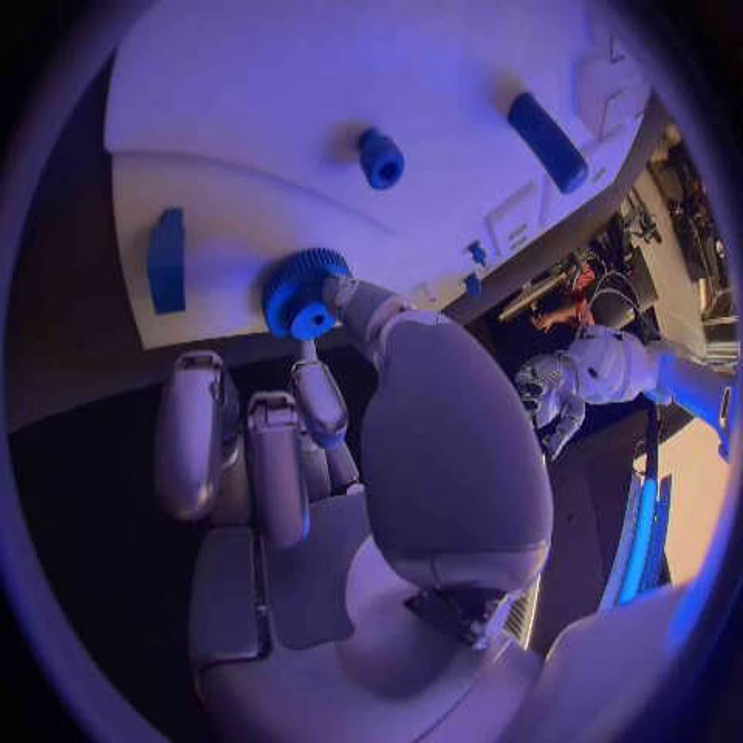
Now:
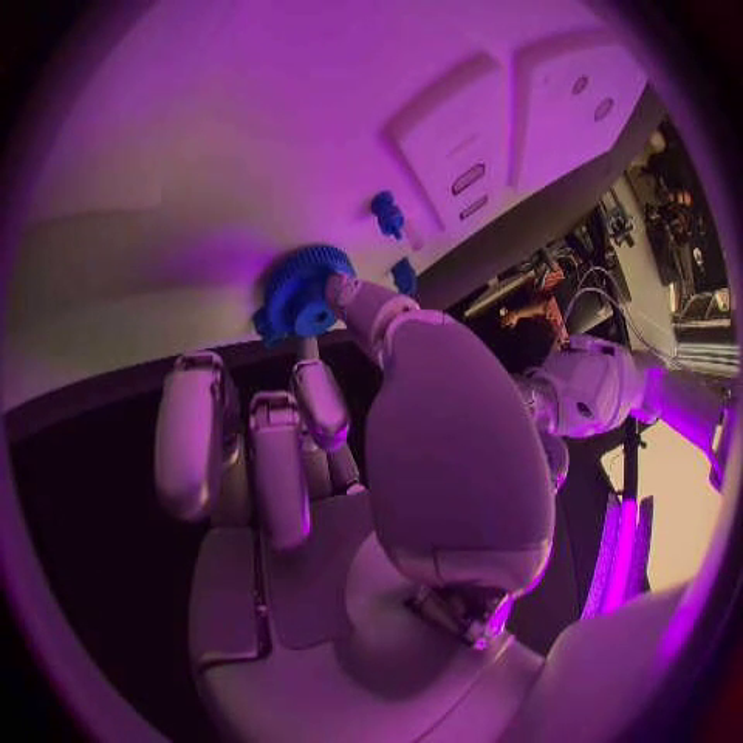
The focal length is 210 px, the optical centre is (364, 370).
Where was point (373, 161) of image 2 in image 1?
[477, 228]
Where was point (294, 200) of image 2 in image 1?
[442, 244]
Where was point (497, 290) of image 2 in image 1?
[530, 293]
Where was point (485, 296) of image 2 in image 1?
[518, 299]
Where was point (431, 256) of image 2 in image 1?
[487, 270]
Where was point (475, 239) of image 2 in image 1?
[516, 256]
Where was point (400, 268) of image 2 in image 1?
[471, 279]
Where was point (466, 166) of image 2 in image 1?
[517, 225]
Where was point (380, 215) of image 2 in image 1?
[474, 253]
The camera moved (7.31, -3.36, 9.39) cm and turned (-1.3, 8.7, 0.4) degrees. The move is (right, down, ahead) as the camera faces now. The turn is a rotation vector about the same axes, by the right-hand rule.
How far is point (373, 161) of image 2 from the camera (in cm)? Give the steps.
Same point in image 1: (477, 228)
Lens distortion: too large to triangulate
Depth by eye ≈ 7.6 cm
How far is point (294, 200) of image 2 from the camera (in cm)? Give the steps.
Same point in image 1: (442, 244)
Lens distortion: too large to triangulate
Depth by eye ≈ 7.7 cm
